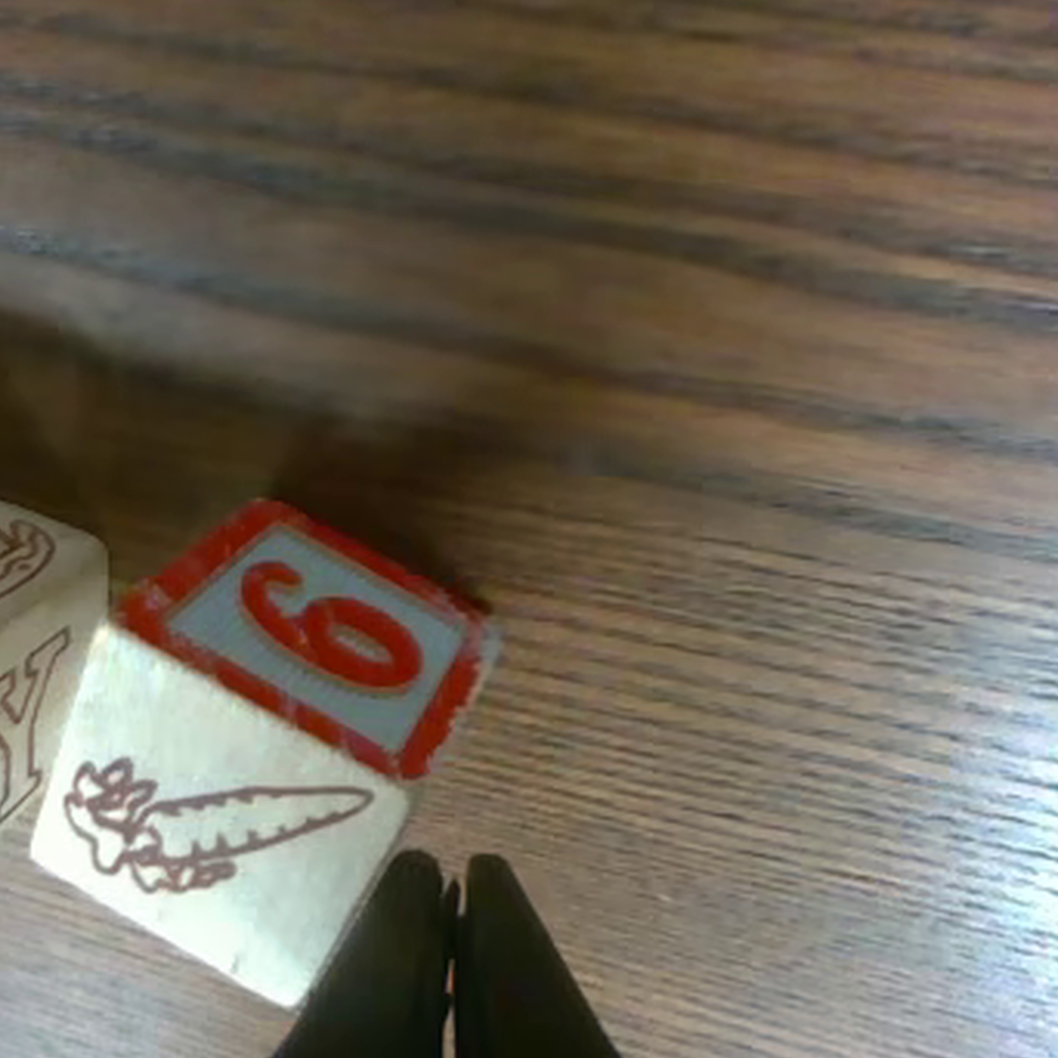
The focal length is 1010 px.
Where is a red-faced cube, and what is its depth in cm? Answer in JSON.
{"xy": [286, 672], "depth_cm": 8.9}
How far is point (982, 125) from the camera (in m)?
0.08
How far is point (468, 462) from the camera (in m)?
0.10
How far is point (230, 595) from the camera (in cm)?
9.4
